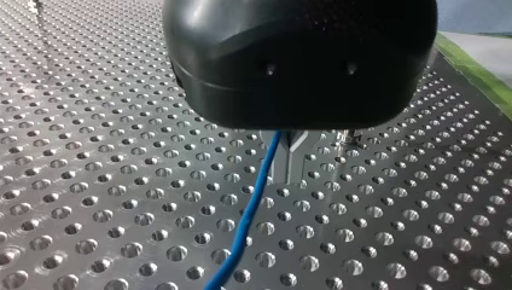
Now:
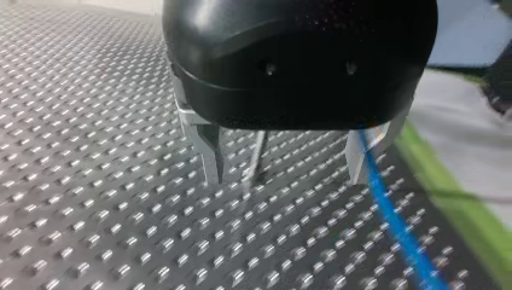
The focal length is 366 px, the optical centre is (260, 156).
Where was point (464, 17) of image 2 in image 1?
out of view
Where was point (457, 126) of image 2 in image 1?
out of view
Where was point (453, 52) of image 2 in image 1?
out of view
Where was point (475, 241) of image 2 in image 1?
out of view
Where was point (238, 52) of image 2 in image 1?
on the gripper
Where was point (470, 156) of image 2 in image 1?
out of view
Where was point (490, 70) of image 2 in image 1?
out of view
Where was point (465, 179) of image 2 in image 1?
out of view
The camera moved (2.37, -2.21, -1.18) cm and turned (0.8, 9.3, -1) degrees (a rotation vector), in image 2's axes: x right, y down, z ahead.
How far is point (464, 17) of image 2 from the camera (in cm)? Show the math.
Match in image 1: out of view, so can't triangulate
Depth ≈ 92.3 cm
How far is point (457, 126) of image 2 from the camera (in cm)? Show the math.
Match in image 1: out of view, so can't triangulate
Depth ≈ 50.2 cm
